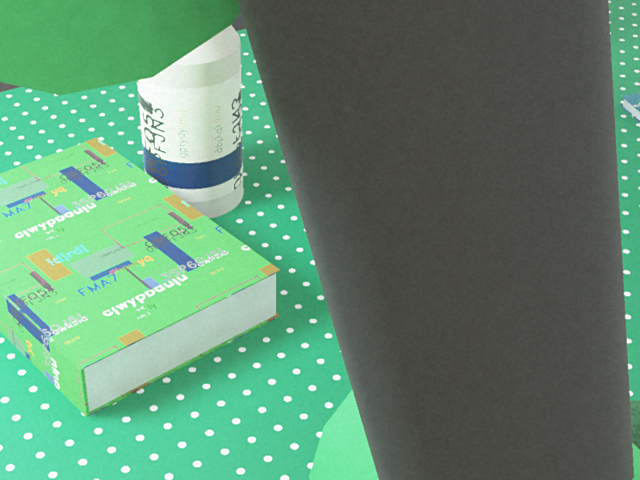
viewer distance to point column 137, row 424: 64.5 cm
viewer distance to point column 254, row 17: 25.3 cm
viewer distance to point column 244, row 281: 69.3 cm
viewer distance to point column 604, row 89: 26.8 cm
